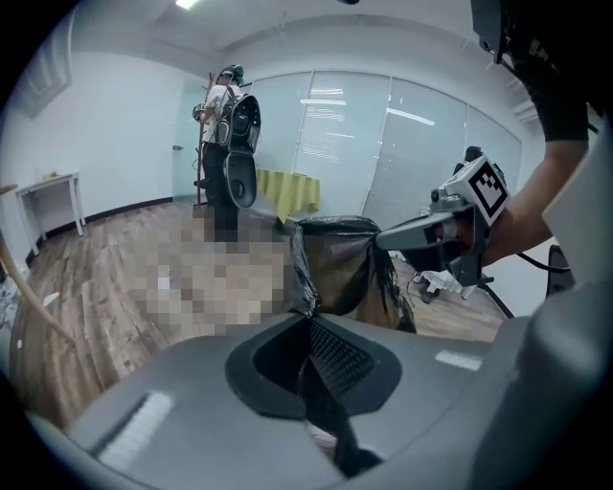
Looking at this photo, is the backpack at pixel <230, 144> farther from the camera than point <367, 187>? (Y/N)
N
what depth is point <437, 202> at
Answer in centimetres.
16.7 centimetres
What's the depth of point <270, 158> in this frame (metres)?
2.098 metres
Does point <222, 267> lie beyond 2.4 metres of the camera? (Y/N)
N
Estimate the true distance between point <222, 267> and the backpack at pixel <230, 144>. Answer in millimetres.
894 millimetres
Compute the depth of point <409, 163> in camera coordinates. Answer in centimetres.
146.0 centimetres
